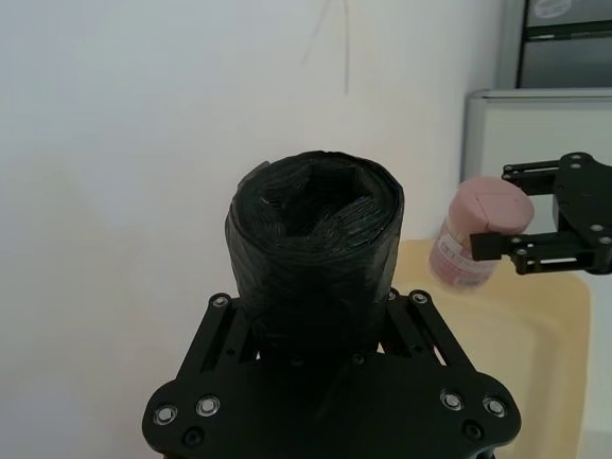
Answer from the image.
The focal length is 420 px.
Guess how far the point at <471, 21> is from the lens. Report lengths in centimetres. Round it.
75 centimetres.

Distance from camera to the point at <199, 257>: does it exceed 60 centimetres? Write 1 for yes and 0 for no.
0

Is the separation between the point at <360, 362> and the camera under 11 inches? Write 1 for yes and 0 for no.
1

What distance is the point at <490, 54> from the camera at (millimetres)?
898 millimetres.

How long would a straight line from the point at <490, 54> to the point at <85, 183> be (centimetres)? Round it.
92 centimetres.

